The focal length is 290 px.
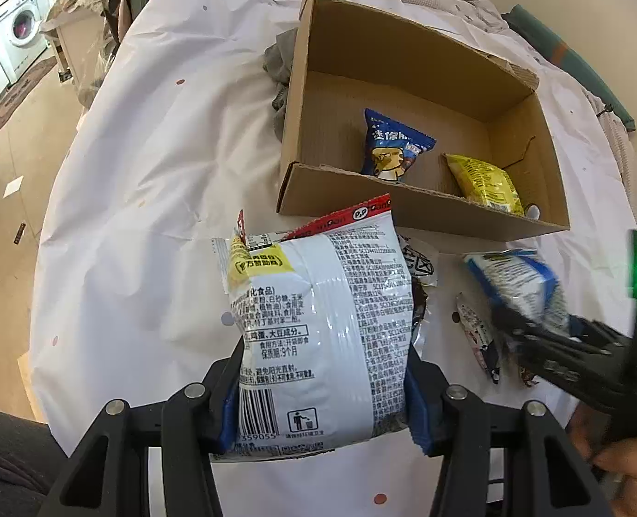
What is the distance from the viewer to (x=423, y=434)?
0.065 meters

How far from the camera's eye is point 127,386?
16.2 cm

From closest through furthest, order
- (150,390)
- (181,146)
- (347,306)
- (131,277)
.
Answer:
1. (347,306)
2. (150,390)
3. (131,277)
4. (181,146)

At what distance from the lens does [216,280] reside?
20.5 centimetres

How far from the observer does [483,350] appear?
216mm

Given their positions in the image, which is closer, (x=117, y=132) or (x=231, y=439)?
(x=231, y=439)

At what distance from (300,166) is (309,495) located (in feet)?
0.731

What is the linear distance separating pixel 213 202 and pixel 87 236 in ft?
0.431

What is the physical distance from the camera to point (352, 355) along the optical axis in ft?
0.264

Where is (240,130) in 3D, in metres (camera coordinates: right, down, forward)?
(-0.081, -0.132, 0.266)

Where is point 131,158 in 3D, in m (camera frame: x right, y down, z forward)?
(-0.190, -0.102, 0.230)

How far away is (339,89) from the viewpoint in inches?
10.80

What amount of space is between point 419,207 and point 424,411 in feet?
0.513

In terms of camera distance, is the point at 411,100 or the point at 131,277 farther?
the point at 411,100

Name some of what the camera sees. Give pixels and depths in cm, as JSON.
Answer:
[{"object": "white packet", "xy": [319, 324], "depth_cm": 8.1}]

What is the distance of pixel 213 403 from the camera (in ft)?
0.230

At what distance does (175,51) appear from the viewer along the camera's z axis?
255 millimetres

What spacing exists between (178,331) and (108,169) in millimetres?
182
